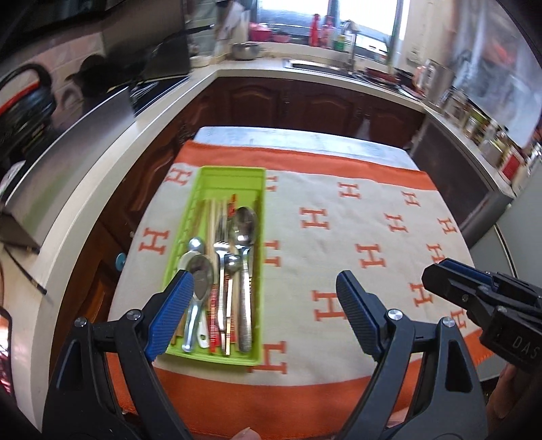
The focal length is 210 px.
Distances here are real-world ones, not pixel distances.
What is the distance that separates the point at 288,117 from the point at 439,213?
0.81m

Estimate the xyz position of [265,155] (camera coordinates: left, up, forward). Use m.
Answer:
(0.000, 0.133, 0.464)

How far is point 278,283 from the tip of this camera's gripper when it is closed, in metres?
0.16

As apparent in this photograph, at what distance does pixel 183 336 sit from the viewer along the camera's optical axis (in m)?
0.21

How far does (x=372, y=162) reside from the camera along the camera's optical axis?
0.52 metres

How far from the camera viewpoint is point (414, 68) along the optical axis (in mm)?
925

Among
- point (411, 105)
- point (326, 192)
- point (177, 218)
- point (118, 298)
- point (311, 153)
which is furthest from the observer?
point (411, 105)

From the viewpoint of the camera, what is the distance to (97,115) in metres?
0.27

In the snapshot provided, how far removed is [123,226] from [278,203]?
0.32 meters

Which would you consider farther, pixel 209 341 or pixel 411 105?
pixel 411 105

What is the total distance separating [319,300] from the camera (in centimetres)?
26.2

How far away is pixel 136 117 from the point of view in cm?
41.6

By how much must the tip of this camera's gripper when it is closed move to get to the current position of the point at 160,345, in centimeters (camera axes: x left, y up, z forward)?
(4.4, -2.1, -6.2)

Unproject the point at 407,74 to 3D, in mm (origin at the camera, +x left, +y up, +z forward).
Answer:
(-922, 906, 900)

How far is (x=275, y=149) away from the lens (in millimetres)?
481

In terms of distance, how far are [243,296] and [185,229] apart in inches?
5.06

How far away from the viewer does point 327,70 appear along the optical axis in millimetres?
945

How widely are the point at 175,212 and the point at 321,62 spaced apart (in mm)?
1378

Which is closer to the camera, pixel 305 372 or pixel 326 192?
pixel 305 372

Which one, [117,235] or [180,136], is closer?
[117,235]

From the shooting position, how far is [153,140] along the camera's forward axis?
1.445 feet

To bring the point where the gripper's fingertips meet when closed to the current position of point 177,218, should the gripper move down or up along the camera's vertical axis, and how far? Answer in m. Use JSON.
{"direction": "up", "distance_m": 0.028}

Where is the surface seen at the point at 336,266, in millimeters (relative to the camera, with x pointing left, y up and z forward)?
(-106, -77, 297)

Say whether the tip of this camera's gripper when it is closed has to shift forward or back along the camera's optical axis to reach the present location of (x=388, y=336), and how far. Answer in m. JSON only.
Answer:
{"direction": "back", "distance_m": 0.067}

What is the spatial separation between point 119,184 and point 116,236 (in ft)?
0.33

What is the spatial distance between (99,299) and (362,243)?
19.19 inches

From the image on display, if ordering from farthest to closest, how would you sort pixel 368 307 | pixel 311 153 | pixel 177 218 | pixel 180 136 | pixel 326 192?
1. pixel 180 136
2. pixel 311 153
3. pixel 326 192
4. pixel 177 218
5. pixel 368 307
